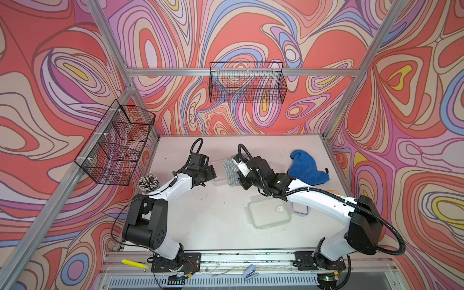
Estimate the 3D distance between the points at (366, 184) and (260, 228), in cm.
57.9
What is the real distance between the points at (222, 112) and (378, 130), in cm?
81.6
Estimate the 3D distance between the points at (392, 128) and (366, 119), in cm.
15.6
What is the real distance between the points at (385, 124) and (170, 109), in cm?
110.8
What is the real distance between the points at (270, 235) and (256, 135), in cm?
66.3
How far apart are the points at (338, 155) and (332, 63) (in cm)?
54.8
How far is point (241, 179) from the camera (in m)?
0.699
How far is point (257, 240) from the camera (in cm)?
81.2
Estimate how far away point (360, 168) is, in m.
0.937
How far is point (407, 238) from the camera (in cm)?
68.0
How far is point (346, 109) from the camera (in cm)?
105.4
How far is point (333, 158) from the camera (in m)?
1.162
